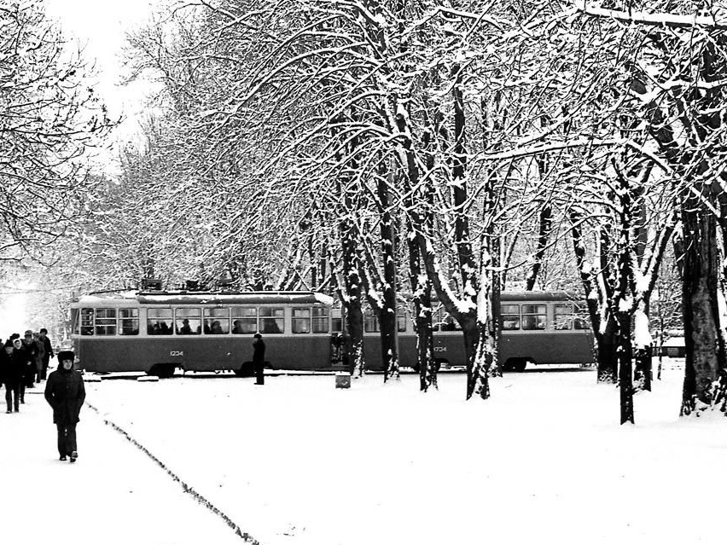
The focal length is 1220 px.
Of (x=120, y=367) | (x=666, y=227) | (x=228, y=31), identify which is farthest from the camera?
(x=120, y=367)

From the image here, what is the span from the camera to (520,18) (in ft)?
57.7

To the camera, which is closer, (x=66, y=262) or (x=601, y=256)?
(x=601, y=256)

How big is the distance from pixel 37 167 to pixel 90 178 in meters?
18.4

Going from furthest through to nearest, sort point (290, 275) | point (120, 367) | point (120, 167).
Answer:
point (120, 167), point (290, 275), point (120, 367)

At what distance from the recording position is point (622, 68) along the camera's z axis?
47.6 ft

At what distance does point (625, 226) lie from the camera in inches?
777

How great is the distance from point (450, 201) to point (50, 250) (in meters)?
37.2

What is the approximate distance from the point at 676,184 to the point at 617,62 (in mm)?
4162

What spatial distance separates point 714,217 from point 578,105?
6173 millimetres

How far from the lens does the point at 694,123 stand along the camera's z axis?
15.7 meters

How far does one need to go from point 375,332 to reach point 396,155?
1929cm

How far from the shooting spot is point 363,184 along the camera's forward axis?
31.0m

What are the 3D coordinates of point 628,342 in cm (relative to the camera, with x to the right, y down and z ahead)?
(478, 126, 2189)

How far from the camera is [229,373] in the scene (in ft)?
159

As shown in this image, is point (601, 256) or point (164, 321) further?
point (164, 321)

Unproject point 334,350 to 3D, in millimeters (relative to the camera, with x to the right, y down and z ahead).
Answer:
(-1094, 2923, 45534)

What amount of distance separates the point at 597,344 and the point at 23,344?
53.8ft

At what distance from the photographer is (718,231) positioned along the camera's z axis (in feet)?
82.7

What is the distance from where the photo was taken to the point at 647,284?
921 inches

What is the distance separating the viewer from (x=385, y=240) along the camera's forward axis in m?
33.6

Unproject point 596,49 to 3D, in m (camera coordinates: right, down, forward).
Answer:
(2.52, -2.42, 13.16)

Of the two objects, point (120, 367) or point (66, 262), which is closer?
point (120, 367)
